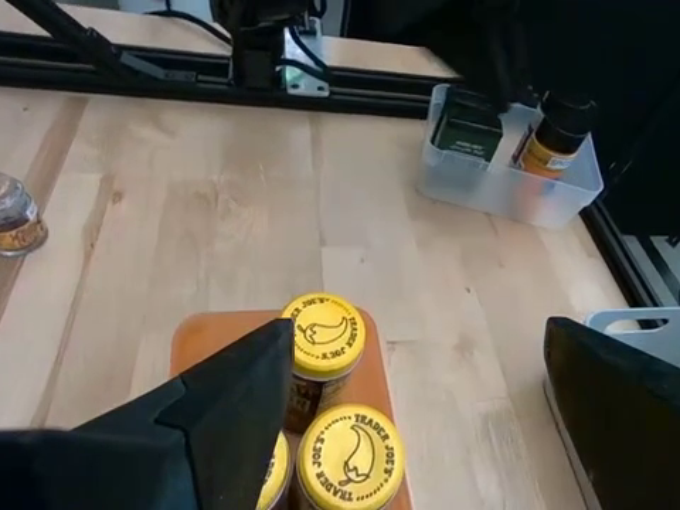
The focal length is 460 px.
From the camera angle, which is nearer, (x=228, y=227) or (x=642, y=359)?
(x=642, y=359)

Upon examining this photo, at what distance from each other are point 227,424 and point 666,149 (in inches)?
68.31

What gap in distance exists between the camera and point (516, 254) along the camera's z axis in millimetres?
455

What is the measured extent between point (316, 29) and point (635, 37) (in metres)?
0.949

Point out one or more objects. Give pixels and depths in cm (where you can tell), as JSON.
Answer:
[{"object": "clear tray", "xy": [509, 179]}, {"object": "amber jar", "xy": [554, 131], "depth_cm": 43.7}]

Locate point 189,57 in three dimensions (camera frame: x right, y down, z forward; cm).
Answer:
(-17.7, -23.4, 55.9)

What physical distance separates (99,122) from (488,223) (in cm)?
41.6

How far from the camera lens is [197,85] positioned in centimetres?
52.3

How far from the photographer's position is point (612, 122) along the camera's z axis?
51.42 inches

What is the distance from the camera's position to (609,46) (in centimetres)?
112.8

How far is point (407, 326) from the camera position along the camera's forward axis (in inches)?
15.14

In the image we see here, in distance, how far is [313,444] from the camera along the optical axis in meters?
0.210

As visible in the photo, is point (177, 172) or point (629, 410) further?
point (177, 172)

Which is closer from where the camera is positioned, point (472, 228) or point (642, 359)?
point (642, 359)

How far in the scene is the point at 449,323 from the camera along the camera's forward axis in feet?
1.286

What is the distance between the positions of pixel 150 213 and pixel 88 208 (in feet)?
0.167

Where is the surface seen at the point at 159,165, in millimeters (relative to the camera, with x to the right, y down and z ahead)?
(-175, -88, 464)

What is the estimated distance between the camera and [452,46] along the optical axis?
294mm
